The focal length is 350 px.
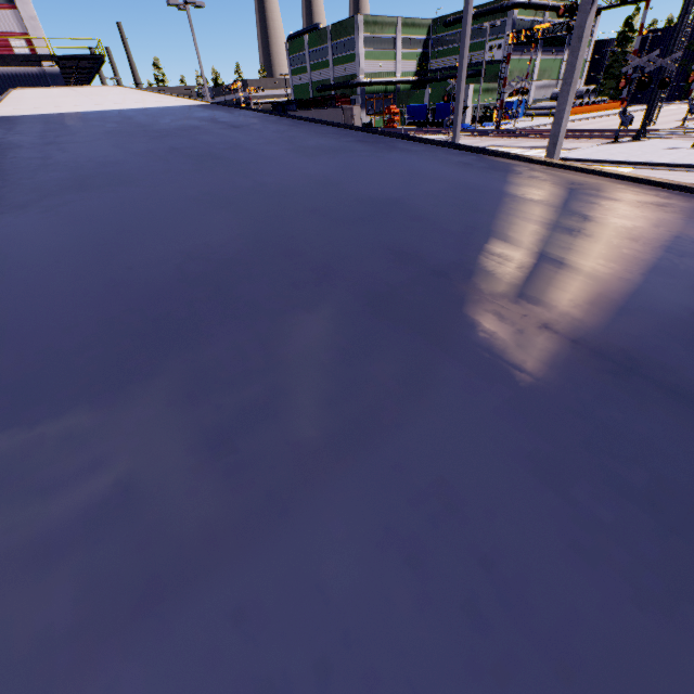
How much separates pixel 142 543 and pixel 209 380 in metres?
0.26

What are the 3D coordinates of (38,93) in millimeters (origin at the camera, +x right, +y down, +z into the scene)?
(-6921, -5681, 7785)

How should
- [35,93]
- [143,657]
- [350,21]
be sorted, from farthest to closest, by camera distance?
[350,21], [35,93], [143,657]

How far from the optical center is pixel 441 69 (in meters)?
58.8

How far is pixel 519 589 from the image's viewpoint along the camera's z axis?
1.14 ft

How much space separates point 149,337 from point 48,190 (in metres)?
1.41

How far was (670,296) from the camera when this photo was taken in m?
0.77

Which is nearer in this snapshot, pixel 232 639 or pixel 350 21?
pixel 232 639

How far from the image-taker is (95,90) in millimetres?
8672

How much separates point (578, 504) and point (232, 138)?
2.99 meters

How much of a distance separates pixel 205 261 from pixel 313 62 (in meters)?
84.2

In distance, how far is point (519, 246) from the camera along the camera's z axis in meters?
0.99

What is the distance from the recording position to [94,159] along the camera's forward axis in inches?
79.3

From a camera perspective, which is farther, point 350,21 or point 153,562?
point 350,21

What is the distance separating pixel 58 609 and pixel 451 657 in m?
0.38

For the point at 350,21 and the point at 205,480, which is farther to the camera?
the point at 350,21

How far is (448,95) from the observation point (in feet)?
116

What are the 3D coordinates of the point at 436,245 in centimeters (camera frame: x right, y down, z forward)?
(26, -29, 101)

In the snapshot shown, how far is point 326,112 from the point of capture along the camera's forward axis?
4353 centimetres

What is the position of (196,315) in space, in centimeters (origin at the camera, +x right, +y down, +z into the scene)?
(-32, -7, 74)

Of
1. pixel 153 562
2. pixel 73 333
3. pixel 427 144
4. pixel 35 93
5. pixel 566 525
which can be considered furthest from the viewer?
pixel 35 93

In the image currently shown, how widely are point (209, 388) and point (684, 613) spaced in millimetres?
623

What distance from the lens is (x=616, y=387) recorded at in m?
0.56
